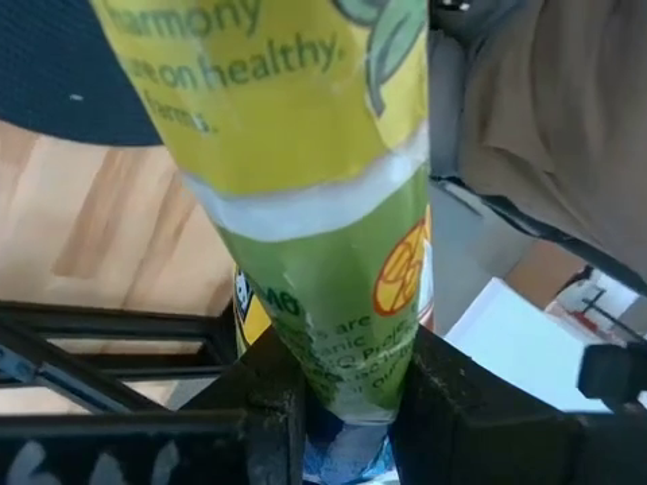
depth of point (301, 315) ... 61 mm.
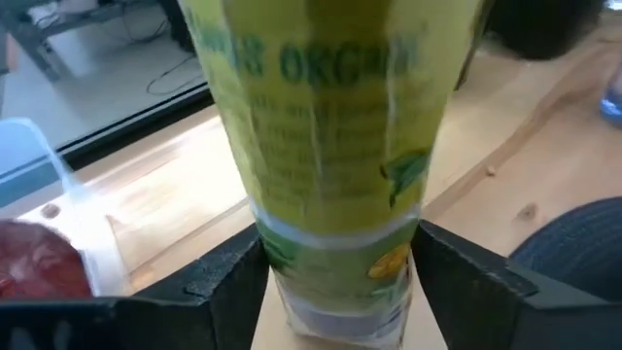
depth of point (561, 29) ... 299 mm.
